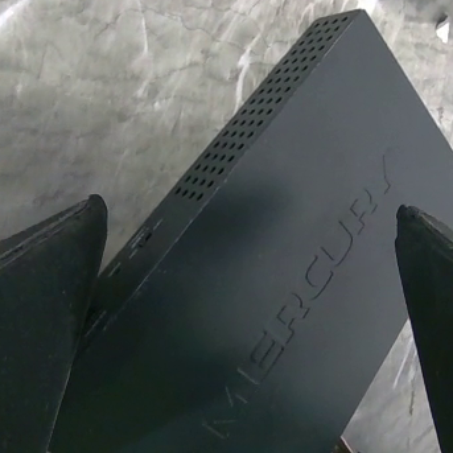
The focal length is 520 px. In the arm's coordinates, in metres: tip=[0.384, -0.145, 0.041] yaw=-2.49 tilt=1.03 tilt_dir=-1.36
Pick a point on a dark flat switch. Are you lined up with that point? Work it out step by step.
Dark flat switch: at (324, 149)
Going straight down, the gripper lands at: (238, 212)
Offset right in the image ≈ 0.032 m
Offset up in the image ≈ 0.019 m
Image right, in the arm's axes = (cos(yaw), sin(yaw)) = (cos(-2.49), sin(-2.49)) = (-0.795, -0.606)
Image up, in the arm's axes = (-sin(yaw), cos(yaw)) = (0.606, -0.795)
Move = offset right * image right + offset up * image up = 0.032 * (-0.795, -0.606) + 0.019 * (0.606, -0.795) = (-0.014, -0.034) m
Target = tip + move = (0.384, -0.145) + (-0.014, -0.034) = (0.370, -0.179) m
Distance to move = sqrt((-0.014)^2 + (-0.034)^2) = 0.037 m
Lined up (within 0.02 m)? 0.037 >= 0.02, so no
